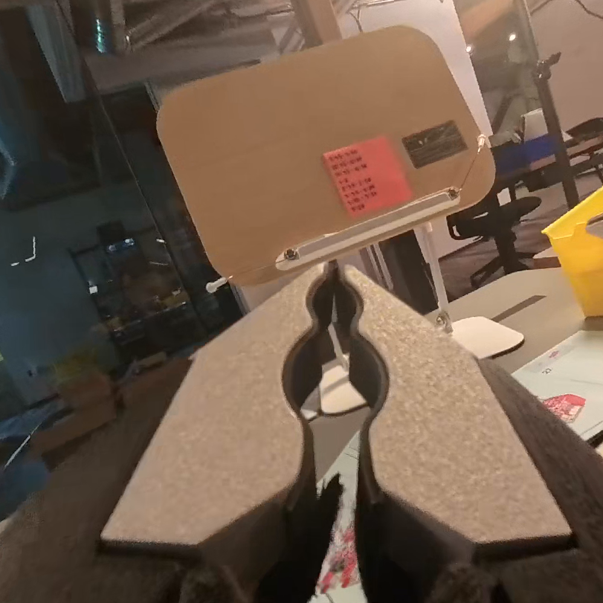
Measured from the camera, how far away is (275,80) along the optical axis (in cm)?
55.6

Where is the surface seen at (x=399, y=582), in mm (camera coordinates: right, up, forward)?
(47, -131, 219)

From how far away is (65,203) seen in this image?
17.226 ft

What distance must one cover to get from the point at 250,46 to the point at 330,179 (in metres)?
4.207

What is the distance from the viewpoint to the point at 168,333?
4685 millimetres

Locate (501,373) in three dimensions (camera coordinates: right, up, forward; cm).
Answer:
(3.9, -1.4, 9.0)

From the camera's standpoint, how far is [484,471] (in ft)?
0.232

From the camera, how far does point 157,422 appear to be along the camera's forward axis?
0.274ft

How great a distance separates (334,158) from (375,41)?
156mm

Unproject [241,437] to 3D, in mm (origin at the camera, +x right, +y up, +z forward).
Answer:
(-9, -22, 80)

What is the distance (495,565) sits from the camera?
5.9cm

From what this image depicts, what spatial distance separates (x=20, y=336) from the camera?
5.148 meters

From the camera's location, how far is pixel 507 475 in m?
0.070

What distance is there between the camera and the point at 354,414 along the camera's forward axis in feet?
1.553
